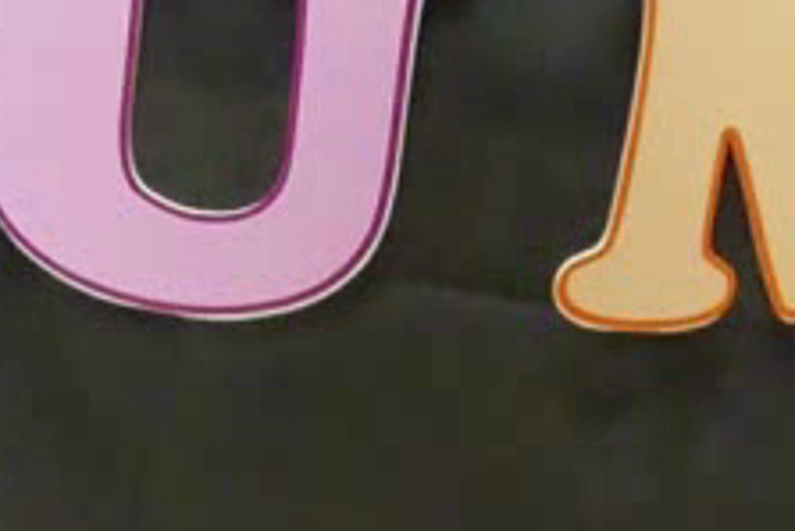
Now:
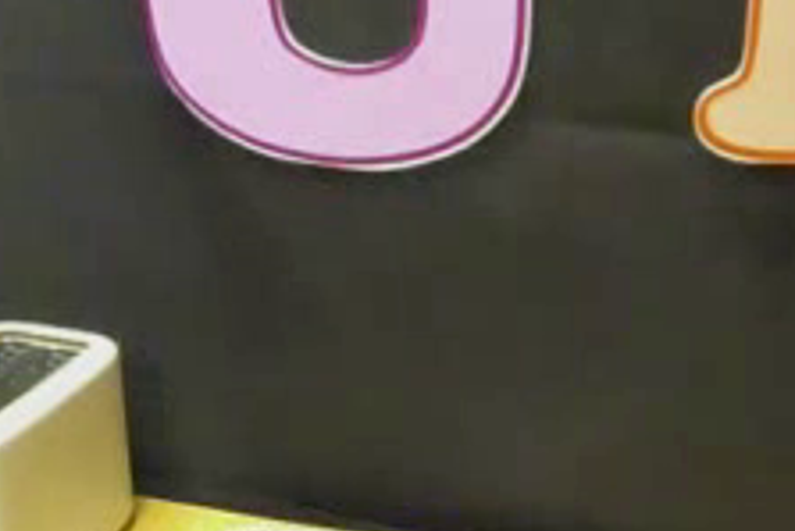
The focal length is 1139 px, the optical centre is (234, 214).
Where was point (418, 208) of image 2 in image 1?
[247, 356]
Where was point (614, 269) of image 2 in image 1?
[446, 421]
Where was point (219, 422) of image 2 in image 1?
out of view
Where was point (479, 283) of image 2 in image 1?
[308, 432]
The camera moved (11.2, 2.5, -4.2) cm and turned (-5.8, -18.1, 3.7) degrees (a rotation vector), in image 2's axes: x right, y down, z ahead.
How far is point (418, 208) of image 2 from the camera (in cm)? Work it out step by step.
In image 1: (247, 356)
Lens distortion: too large to triangulate
Depth ≈ 68.0 cm
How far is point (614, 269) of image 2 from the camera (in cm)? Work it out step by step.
In image 1: (446, 421)
Lens distortion: too large to triangulate
Depth ≈ 64.7 cm
